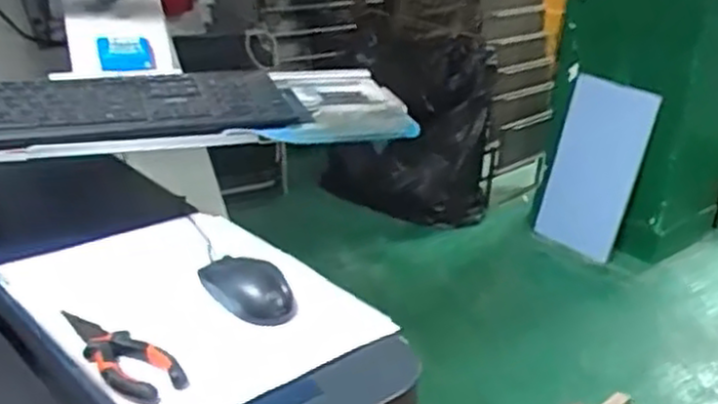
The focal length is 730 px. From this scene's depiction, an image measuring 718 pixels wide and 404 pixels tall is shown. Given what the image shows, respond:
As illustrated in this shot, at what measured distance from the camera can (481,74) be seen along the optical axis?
110.32 inches

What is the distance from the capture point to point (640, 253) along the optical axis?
8.504 ft

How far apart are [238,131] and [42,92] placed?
215 millimetres

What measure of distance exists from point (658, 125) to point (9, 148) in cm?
221.5

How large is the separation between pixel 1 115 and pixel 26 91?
0.047 metres

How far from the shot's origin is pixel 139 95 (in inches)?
33.55

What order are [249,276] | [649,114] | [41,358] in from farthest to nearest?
1. [649,114]
2. [249,276]
3. [41,358]

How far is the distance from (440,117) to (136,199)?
189.2 centimetres

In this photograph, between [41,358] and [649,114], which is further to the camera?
[649,114]

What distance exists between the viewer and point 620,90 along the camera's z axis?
251.1 centimetres

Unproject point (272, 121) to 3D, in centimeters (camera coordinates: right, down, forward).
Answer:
(-9.3, -8.8, 85.8)

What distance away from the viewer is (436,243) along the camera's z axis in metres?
2.790

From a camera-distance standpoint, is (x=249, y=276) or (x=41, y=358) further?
(x=249, y=276)

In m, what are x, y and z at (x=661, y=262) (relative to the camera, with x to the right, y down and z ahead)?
(1.111, 0.220, 2.565)

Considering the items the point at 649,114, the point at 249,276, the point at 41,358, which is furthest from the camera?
the point at 649,114

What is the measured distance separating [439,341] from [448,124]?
133.1 cm

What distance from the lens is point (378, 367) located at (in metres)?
0.587

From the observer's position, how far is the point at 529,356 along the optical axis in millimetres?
2019

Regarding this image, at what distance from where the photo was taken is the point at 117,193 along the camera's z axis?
998 millimetres

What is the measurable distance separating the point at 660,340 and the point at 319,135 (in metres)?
1.662

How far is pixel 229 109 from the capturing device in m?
0.844

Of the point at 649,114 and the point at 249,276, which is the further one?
the point at 649,114

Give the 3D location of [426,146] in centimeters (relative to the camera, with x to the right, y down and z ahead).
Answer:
(26.6, -20.4, 281.4)
